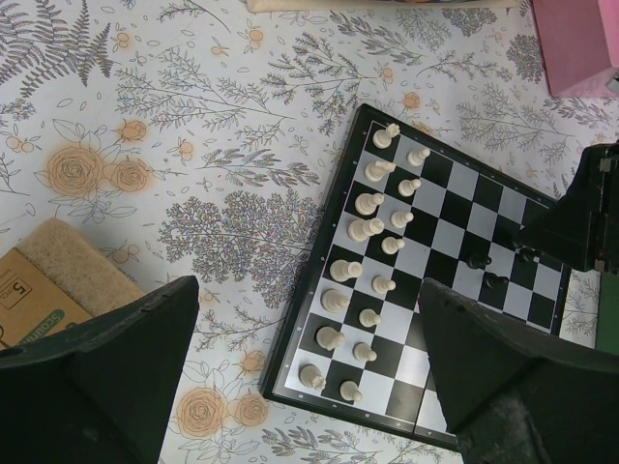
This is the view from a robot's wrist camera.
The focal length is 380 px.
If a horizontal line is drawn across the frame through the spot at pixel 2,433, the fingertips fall above it.
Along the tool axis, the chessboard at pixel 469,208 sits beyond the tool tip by 19 cm.
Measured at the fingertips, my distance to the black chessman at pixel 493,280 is 29 cm.
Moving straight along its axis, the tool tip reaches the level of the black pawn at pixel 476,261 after 14 cm.
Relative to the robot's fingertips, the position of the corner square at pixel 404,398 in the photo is lower.
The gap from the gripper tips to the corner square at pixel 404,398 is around 24 cm.
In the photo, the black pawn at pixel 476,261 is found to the right of the gripper.
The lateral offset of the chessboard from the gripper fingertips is 16 cm right.
